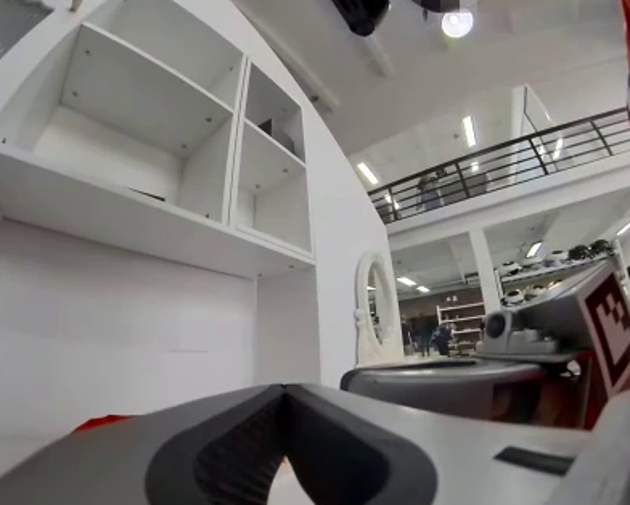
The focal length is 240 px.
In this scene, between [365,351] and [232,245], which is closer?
[232,245]

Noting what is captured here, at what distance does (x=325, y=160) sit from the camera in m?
1.409

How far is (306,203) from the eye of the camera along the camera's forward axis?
0.669 metres

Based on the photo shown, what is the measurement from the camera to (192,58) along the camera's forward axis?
0.554 m

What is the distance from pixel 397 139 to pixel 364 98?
901mm

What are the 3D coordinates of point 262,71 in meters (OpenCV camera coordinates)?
(-0.136, -0.552, 0.639)

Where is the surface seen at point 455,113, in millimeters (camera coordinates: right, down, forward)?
(2436, -2343, 3708)

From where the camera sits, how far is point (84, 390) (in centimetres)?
28.3

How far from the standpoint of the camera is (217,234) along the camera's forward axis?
40.6 centimetres

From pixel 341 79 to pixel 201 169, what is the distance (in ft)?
12.933

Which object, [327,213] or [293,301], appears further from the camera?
[327,213]

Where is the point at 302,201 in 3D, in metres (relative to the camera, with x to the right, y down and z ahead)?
(-0.032, -0.142, 0.676)

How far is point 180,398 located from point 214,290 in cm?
28.4

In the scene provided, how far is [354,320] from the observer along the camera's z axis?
1241mm

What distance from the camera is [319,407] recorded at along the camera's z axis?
8.2 cm

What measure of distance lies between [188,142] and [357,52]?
12.582 ft

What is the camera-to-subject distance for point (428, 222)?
3.140m

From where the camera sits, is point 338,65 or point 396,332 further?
point 338,65

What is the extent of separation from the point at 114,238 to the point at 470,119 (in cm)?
518.8

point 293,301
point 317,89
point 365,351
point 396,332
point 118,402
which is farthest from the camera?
point 317,89

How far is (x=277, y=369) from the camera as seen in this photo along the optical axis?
59.0 centimetres

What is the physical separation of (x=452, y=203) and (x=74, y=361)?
11.842ft

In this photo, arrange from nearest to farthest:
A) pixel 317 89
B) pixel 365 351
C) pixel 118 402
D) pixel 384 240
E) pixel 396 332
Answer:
pixel 118 402, pixel 365 351, pixel 396 332, pixel 384 240, pixel 317 89
